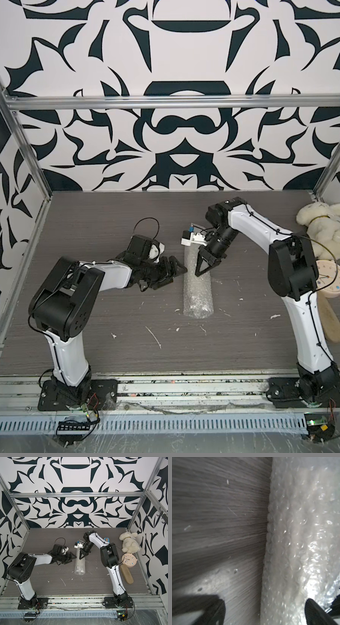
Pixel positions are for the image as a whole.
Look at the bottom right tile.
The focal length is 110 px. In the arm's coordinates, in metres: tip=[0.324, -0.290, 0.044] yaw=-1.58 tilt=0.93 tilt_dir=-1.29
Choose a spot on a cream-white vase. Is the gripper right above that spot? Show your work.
Cream-white vase: pixel (303, 544)
Going straight down, the gripper lands at: (240, 593)
Offset right in the picture ≈ 0.026 m
Offset up in the picture ≈ 0.051 m
Picture right, in the arm's axes = (cos(yaw), sin(yaw)) = (cos(-1.58), sin(-1.58)) = (-0.009, -1.000)
Picture up, in the arm's axes = (-sin(yaw), cos(yaw)) = (1.000, -0.009)
Move = offset right × picture right + offset up × picture up = 0.026 × (-0.009, -1.000) + 0.051 × (1.000, -0.009) = (0.051, -0.026) m
New position = tip + move = (0.324, -0.290) + (0.051, -0.026) = (0.375, -0.316) m
Distance to move = √(0.051² + (-0.026)²) = 0.057 m
Lined up (within 0.02 m)? 0.057 ≥ 0.02, so no
